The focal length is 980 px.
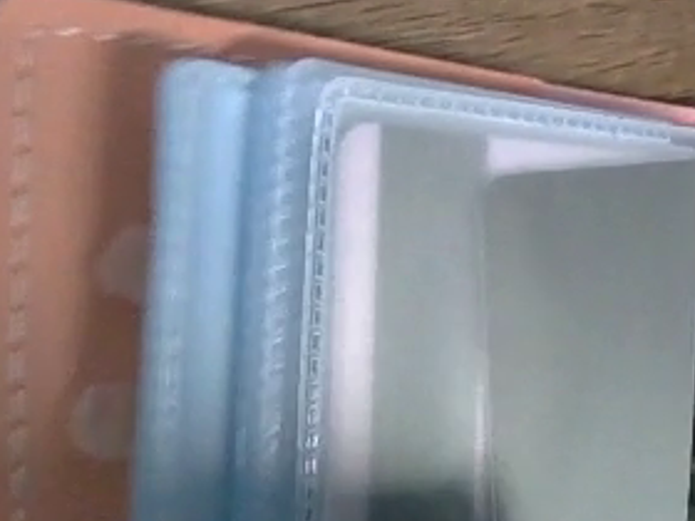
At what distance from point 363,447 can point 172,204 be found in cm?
2.6

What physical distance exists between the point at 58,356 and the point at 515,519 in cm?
4.5

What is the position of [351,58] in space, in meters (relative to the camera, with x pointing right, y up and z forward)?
(0.001, 0.020, 0.099)

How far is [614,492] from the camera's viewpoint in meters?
0.10

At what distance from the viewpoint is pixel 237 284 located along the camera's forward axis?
3.26 inches

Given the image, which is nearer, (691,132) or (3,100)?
(3,100)

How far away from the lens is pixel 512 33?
111 mm

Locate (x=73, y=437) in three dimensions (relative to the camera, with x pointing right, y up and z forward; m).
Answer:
(-0.022, -0.014, 0.083)

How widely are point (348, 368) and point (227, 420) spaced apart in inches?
0.42

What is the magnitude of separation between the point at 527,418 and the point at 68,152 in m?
0.05

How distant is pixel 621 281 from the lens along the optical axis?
10.2 centimetres

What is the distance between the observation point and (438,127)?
88 mm

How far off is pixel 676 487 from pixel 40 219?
0.241ft

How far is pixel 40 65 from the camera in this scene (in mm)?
81

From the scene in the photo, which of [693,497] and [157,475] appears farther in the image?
[693,497]

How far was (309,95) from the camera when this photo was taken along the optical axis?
0.08 m

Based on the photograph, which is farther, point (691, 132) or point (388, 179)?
point (691, 132)

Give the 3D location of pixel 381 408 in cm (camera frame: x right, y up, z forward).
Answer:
(0.3, -1.3, 8.7)

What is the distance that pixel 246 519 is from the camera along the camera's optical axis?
0.08 meters

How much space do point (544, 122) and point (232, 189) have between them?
0.108 feet

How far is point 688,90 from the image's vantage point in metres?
0.13
